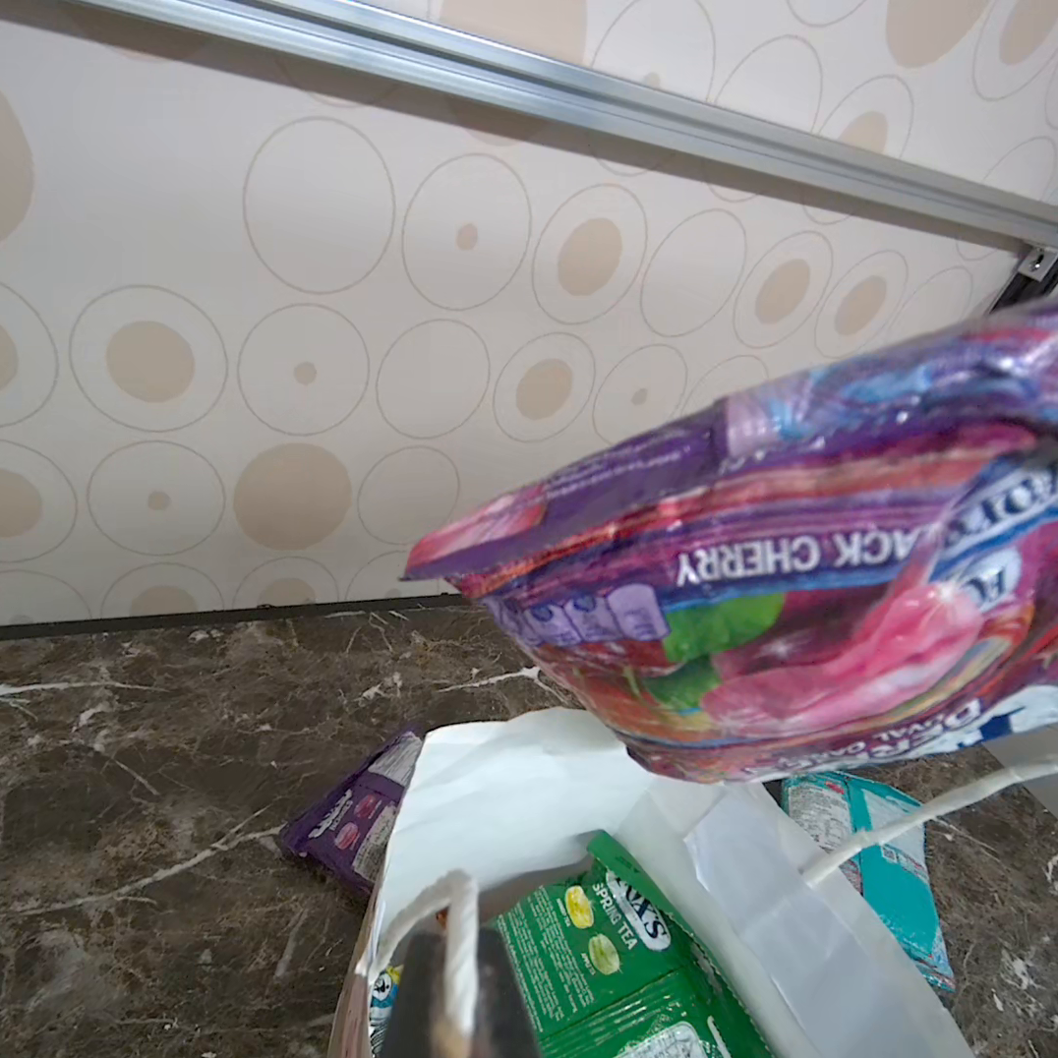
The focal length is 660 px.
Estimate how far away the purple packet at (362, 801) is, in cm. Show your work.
True span ≈ 11.7 cm
Edge pixels: (324, 866), (405, 731)
Span in the image = √((405 - 324)² + (866 - 731)²) = 157 px
Distance from the camera = focal length · true span / span in the image = 660 · 11.7 / 157 = 49.2 cm
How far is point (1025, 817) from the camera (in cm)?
66.2
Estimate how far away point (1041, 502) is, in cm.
9.8
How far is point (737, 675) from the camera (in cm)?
11.7
